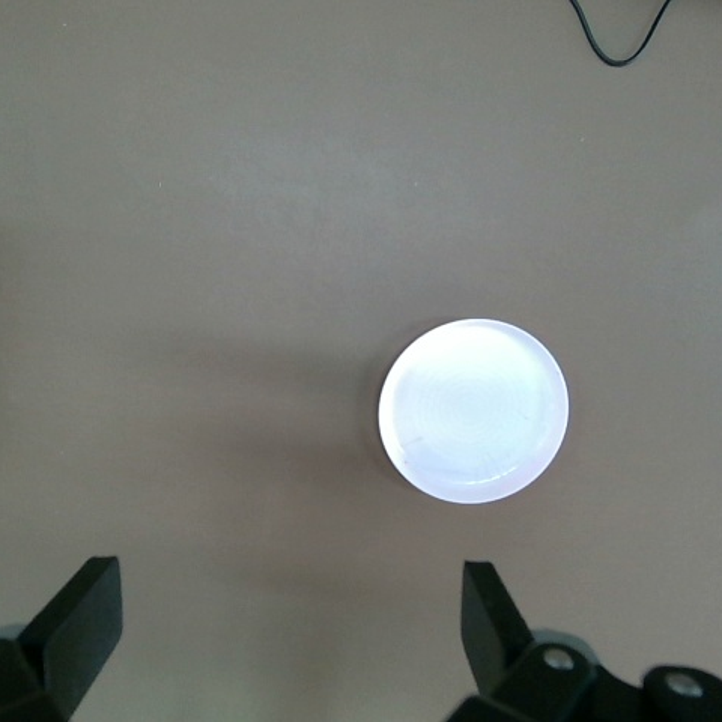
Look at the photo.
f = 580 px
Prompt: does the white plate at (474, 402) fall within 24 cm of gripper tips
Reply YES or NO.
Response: NO

